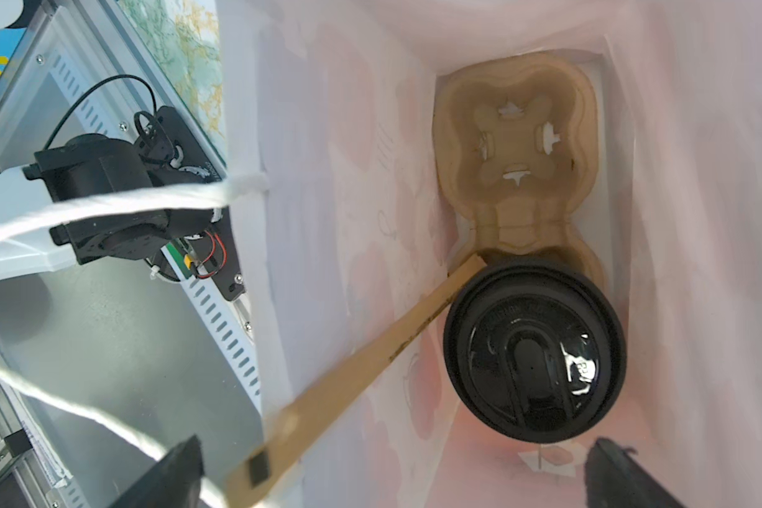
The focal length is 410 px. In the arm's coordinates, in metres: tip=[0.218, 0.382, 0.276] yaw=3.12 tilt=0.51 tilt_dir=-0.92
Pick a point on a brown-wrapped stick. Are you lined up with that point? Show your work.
Brown-wrapped stick: pixel (305, 418)
Spot straight below the gripper: (467, 311)
Gap right in the image ~ -0.029 m
Gap up in the image ~ -0.004 m
Image right, in the arm's axes = (cos(yaw), sin(yaw)) = (cos(3.12), sin(3.12)) = (-1.000, 0.022)
Image up, in the arm's axes = (-sin(yaw), cos(yaw)) = (-0.022, -1.000)
Move = gap right * image right + gap up * image up = -0.029 * (-1.000, 0.022) + (-0.004) * (-0.022, -1.000) = (0.029, 0.003) m
Goal = tip + move = (0.218, 0.382) + (0.029, 0.003) = (0.247, 0.385) m
Distance to move = sqrt(0.029**2 + 0.003**2) = 0.029 m
Lined up (within 0.02 m)? 0.029 >= 0.02, so no
